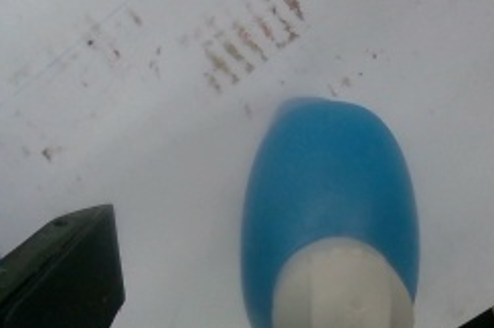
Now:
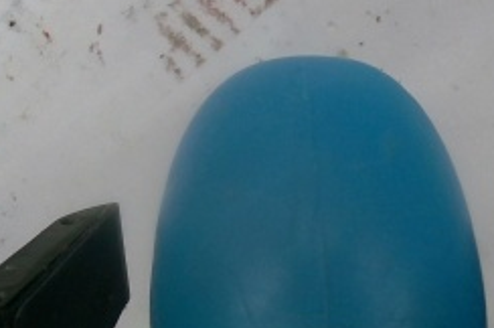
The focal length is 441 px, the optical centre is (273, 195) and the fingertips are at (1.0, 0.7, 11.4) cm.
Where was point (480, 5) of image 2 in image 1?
[453, 49]
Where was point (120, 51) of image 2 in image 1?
[173, 69]
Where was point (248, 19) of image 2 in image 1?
[274, 50]
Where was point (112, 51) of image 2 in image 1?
[167, 68]
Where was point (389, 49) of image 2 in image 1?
[382, 79]
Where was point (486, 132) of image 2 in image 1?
[454, 147]
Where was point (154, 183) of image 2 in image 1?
[192, 174]
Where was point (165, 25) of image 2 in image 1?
[210, 51]
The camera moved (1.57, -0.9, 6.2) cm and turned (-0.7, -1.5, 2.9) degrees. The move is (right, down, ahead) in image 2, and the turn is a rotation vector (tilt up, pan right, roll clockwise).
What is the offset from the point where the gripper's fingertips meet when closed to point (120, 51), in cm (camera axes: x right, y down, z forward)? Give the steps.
Match in image 1: (173, 69)
Lens distortion: small
Without the rotation = (173, 69) rotated by (0.7, 1.5, -2.9) degrees = (178, 69)
Shift in x = 178 - 120 = 58 px
Pixels from centre = 178 - 273 = -95 px
Depth = (focal length * move right - pixels from centre * move ahead) / shift = (441 * 1.57 - (-95) * 6.2) / 58 = (692.37 - (-589)) / 58 = 1281.37 / 58 = 22.1 cm
Right of the camera = (x - centre x) * depth / focal length = (120 - 273) * 22.1 / 441 = -7.7 cm
Down from the camera = (y - centre y) * depth / focal length = (51 - 195) * 22.1 / 441 = -7.2 cm
From the fingertips = (right, down, depth) - fingertips = (-7.7, -7.2, 22.1) - (1.0, 0.7, 11.4) = (-8.7, -7.9, 10.7) cm
Between the fingers? no
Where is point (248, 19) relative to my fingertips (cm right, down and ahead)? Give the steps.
Match in image 1: (274, 50)
Lens distortion: small
Without the rotation = (274, 50) rotated by (0.7, 1.5, -2.9) degrees = (278, 44)
Shift in x = 278 - 248 = 30 px
Pixels from centre = 278 - 273 = 5 px
Depth = (focal length * move right - pixels from centre * move ahead) / shift = (441 * 1.57 - 5 * 6.2) / 30 = (692.37 - 31) / 30 = 661.37 / 30 = 22.0 cm
Right of the camera = (x - centre x) * depth / focal length = (248 - 273) * 22.0 / 441 = -1.2 cm
Down from the camera = (y - centre y) * depth / focal length = (19 - 195) * 22.0 / 441 = -8.8 cm
From the fingertips = (right, down, depth) - fingertips = (-1.2, -8.8, 22.0) - (1.0, 0.7, 11.4) = (-2.2, -9.5, 10.6) cm
Between the fingers? no
